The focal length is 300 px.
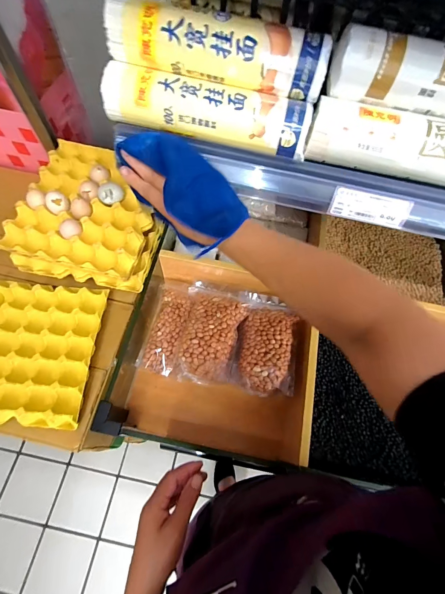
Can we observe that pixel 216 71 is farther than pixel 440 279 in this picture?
No

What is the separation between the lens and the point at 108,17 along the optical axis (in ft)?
1.048

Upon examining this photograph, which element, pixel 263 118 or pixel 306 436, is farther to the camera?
pixel 306 436

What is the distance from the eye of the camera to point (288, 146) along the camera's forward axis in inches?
13.67

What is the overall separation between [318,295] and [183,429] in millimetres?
443

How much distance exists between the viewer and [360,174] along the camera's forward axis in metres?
0.370

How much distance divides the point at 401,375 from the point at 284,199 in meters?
0.277

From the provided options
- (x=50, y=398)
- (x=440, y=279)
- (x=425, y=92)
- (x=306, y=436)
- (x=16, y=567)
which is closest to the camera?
(x=425, y=92)

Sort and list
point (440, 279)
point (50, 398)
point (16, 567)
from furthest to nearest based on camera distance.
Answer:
point (16, 567) > point (440, 279) > point (50, 398)

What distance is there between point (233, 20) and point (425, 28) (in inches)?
8.87

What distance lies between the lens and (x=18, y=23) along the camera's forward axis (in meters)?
0.586

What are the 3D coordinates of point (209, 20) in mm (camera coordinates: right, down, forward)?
(-14, -292, 315)

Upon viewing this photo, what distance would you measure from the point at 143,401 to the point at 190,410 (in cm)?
9.7

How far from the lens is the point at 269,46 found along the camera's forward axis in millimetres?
315

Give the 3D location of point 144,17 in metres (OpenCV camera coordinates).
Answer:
(-0.082, -0.296, 0.316)

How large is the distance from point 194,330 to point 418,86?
1.499 feet

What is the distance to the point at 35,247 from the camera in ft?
1.978

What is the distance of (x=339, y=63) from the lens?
31.4cm

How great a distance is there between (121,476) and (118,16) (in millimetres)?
1383

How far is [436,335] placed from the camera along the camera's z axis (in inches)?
8.81

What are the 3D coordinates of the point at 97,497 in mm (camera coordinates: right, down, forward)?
(-496, 793, 1180)

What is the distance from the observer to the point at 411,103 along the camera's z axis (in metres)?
0.336
